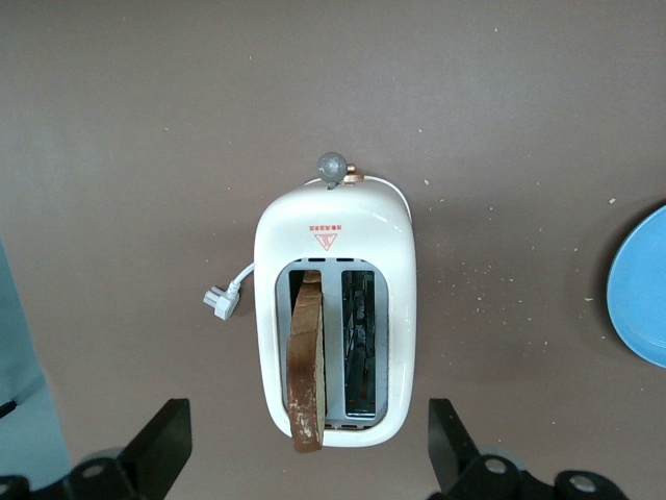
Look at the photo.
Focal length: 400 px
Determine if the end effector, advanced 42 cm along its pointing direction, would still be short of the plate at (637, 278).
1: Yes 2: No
2
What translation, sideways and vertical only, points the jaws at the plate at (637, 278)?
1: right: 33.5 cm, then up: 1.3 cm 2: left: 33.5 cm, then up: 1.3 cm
1
